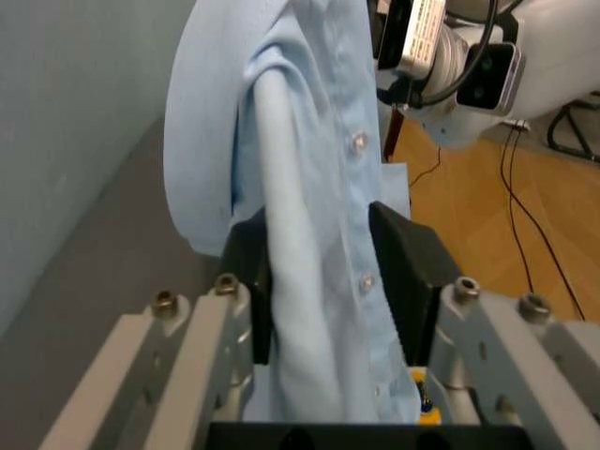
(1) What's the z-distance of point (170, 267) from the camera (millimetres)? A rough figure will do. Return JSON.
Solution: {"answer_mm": 530}
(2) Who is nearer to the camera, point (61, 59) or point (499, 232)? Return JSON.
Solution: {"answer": "point (61, 59)"}
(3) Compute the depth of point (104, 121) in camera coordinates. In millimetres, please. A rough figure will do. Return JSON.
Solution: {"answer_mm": 608}
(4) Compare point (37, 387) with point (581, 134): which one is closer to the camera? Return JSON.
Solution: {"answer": "point (37, 387)"}
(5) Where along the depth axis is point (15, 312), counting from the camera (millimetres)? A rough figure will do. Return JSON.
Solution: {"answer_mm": 476}
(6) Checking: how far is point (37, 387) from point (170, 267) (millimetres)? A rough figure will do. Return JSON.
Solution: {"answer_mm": 212}
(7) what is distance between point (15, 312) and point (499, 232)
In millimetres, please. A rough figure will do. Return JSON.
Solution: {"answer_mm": 1426}
